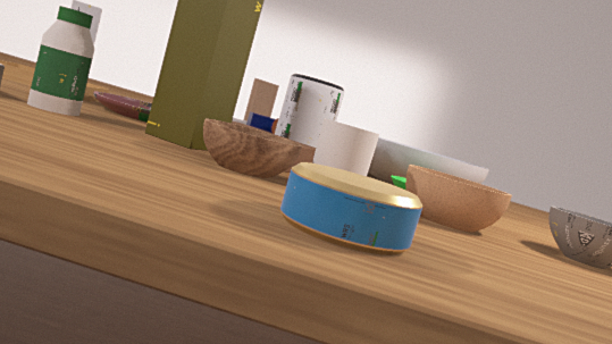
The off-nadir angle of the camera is 84 deg.
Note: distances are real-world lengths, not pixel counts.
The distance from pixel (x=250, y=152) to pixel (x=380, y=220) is 17.7 centimetres.
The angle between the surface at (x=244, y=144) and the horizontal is 80 deg.
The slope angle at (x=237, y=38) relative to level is 90 deg.
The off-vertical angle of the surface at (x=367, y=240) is 1 deg.
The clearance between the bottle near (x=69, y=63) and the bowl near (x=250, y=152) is 14.0 centimetres.
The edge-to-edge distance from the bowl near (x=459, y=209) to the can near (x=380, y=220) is 12.1 centimetres.
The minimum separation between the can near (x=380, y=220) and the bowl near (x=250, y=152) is 8.7 centimetres.
